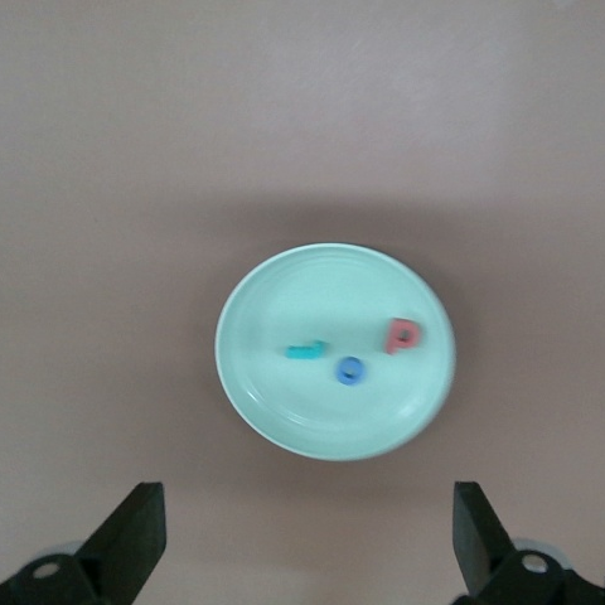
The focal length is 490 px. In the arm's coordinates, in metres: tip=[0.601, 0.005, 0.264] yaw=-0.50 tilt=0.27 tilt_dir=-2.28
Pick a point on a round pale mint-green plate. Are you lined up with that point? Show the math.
Round pale mint-green plate: pixel (335, 295)
Spot straight below the gripper: (346, 274)
Gap right in the image ~ -0.009 m
Gap up in the image ~ -0.020 m
Image right, in the arm's axes = (cos(yaw), sin(yaw)) = (cos(-0.50), sin(-0.50)) = (0.878, -0.479)
Image up, in the arm's axes = (-sin(yaw), cos(yaw)) = (0.479, 0.878)
Move = gap right * image right + gap up * image up = -0.009 * (0.878, -0.479) + (-0.020) * (0.479, 0.878) = (-0.017, -0.013) m
Target = tip + move = (0.601, 0.005) + (-0.017, -0.013) = (0.584, -0.008) m
Distance to move = sqrt((-0.017)**2 + (-0.013)**2) = 0.021 m
Lined up (within 0.02 m)? 0.021 >= 0.02, so no
